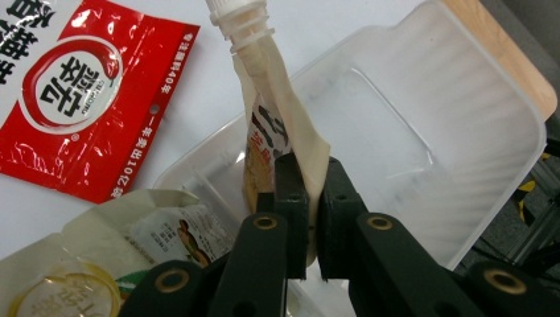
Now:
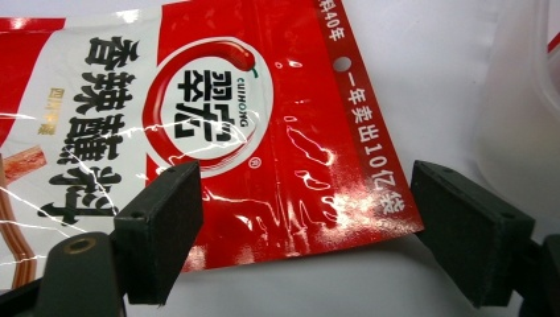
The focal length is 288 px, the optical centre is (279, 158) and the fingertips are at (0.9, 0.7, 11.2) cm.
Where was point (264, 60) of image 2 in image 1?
[122, 78]
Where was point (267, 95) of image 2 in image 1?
[107, 103]
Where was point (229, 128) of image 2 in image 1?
[74, 110]
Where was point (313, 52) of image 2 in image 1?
[147, 91]
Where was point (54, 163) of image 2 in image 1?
out of view
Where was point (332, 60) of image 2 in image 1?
[152, 103]
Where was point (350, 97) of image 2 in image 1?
[144, 130]
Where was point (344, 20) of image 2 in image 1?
[175, 82]
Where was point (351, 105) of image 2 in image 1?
[141, 135]
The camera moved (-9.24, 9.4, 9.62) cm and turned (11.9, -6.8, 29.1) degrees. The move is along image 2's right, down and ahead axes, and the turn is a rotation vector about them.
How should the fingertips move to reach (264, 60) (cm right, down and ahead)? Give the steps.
Same point in image 1: (122, 78)
Lens distortion: small
With the camera's turn undone = (122, 78) rotated by (-11.9, 6.8, -29.1) degrees = (161, 212)
Disparity in y = 212 − 60 = 152 px
Pixels from centre = 212 − 158 = 54 px
Depth = (focal length × move down − pixels from centre × move ahead) ÷ disparity = (288 × 9.4 − 54 × 9.62) ÷ 152 = (2707.2 − 519.48) ÷ 152 = 2187.72 ÷ 152 = 14.4 cm
Right of the camera = (x − centre x) × depth ÷ focal length = (264 − 279) × 14.4 ÷ 288 = -0.8 cm
Down from the camera = (y − centre y) × depth ÷ focal length = (60 − 158) × 14.4 ÷ 288 = -4.9 cm
Offset = (right, down, depth) − fingertips = (-0.8, -4.9, 14.4) − (0.9, 0.7, 11.2) = (-1.7, -5.6, 3.2) cm
Between the fingers? no
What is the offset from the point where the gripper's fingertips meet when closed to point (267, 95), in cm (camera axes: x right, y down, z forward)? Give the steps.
Same point in image 1: (107, 103)
Lens distortion: small
With the camera's turn undone = (107, 103) rotated by (-11.9, 6.8, -29.1) degrees = (157, 240)
Disparity in y = 240 − 95 = 145 px
Pixels from centre = 240 − 158 = 82 px
Depth = (focal length × move down − pixels from centre × move ahead) ÷ disparity = (288 × 9.4 − 82 × 9.62) ÷ 145 = (2707.2 − 788.84) ÷ 145 = 1918.36 ÷ 145 = 13.2 cm
Right of the camera = (x − centre x) × depth ÷ focal length = (267 − 279) × 13.2 ÷ 288 = -0.5 cm
Down from the camera = (y − centre y) × depth ÷ focal length = (95 − 158) × 13.2 ÷ 288 = -2.9 cm
Offset = (right, down, depth) − fingertips = (-0.5, -2.9, 13.2) − (0.9, 0.7, 11.2) = (-1.4, -3.6, 2.0) cm
Between the fingers? no
